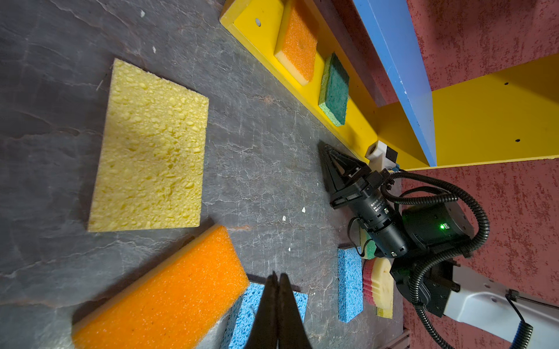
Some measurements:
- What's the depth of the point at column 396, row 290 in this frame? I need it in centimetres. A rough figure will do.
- 62 cm.
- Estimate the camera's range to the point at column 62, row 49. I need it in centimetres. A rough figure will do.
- 14 cm.
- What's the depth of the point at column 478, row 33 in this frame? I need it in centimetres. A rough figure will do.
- 49 cm.
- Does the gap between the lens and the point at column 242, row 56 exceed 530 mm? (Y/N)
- N.
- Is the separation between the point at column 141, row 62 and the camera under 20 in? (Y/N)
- Y.
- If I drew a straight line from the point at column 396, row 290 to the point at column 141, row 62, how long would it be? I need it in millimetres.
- 804 mm.
